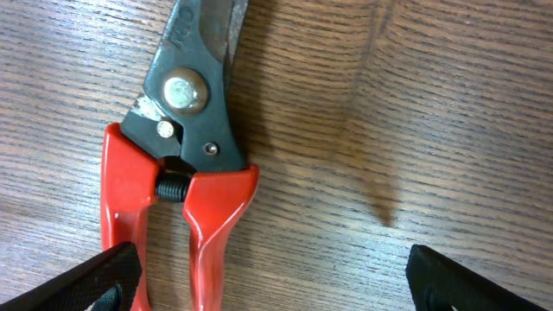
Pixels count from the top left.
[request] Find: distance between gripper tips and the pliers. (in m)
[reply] 0.047m
